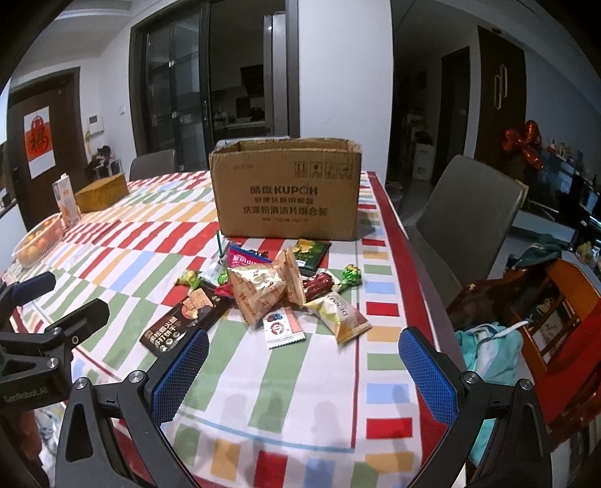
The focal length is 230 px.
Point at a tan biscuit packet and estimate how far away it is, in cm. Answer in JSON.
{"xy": [343, 319], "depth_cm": 22.2}
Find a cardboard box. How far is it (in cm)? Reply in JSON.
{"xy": [293, 189], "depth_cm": 33.1}
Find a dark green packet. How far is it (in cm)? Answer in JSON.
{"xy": [310, 253], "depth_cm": 33.7}
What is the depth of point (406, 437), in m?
0.13
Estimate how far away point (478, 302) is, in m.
0.36
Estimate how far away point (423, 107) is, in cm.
283.9
